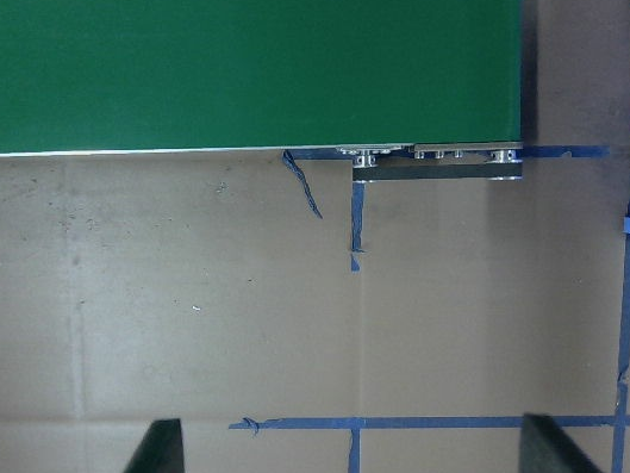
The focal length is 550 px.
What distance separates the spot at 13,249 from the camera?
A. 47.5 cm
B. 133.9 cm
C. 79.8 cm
A
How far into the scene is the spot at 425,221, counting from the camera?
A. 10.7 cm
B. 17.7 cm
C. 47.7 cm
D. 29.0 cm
C
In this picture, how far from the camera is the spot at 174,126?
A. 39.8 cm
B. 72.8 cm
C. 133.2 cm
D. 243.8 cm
A
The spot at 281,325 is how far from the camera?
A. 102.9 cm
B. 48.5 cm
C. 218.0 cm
B
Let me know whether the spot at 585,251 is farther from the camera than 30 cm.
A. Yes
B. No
A
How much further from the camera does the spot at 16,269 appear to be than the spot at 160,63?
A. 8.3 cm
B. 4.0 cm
A
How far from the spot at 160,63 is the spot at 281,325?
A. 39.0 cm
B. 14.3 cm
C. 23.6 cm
C
